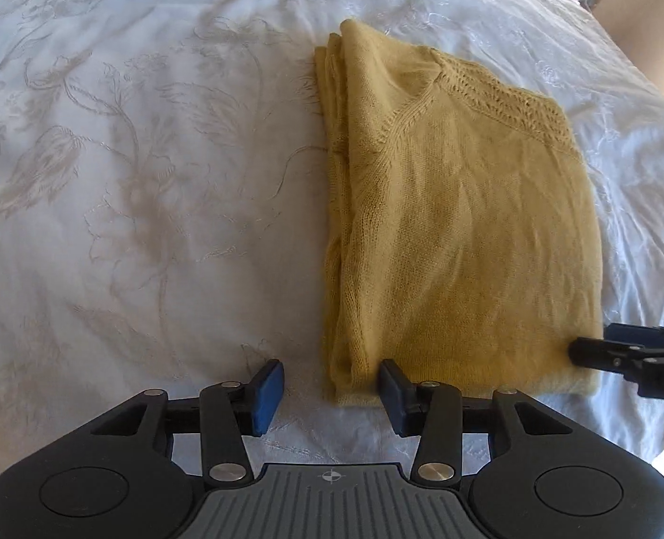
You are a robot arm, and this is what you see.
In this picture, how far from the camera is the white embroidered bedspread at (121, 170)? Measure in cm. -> 15.1
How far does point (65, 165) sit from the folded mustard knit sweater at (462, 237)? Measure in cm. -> 21.1
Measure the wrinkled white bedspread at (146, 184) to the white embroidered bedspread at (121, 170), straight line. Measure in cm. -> 1.9
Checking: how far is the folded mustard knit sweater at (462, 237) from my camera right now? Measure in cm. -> 17.0
